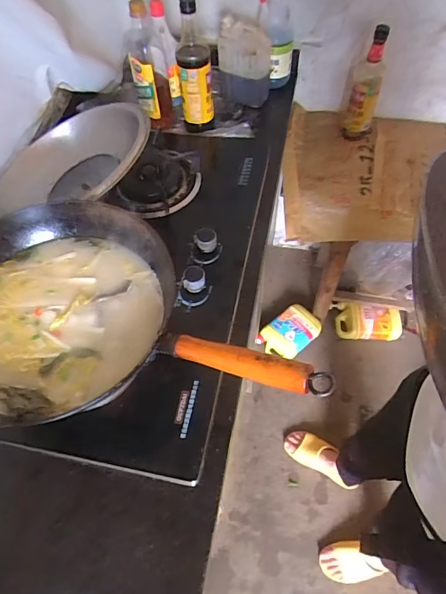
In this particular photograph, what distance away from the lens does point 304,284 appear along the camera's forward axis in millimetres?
1692

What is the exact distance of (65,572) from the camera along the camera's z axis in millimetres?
529

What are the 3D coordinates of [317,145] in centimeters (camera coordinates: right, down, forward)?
(25.5, -40.9, 111.4)

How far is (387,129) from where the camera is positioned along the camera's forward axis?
114.3 cm

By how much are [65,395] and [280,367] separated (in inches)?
11.36

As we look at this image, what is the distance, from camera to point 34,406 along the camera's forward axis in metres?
0.53

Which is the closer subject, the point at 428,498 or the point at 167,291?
the point at 428,498

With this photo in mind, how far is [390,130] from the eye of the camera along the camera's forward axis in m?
1.15

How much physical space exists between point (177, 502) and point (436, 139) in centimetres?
110.4

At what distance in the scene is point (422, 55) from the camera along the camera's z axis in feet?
3.42

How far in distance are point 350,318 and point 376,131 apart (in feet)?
2.13

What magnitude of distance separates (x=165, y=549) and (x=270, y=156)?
87.5 centimetres

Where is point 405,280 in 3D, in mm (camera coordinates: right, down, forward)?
(565, -51, 1277)

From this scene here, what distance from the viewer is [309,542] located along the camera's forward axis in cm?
119.4

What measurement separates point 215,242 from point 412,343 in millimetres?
1011

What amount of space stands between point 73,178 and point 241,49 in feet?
1.52

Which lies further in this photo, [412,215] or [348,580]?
[348,580]

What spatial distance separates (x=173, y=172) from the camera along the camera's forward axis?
2.802 feet

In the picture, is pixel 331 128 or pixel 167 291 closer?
pixel 167 291

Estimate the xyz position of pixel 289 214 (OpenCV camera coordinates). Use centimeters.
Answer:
(16.2, -20.0, 100.4)

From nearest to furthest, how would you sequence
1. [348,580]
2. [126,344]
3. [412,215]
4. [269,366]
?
[269,366] → [126,344] → [412,215] → [348,580]

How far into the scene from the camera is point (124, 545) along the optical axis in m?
0.54

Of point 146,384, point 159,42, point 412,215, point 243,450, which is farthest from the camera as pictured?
point 243,450
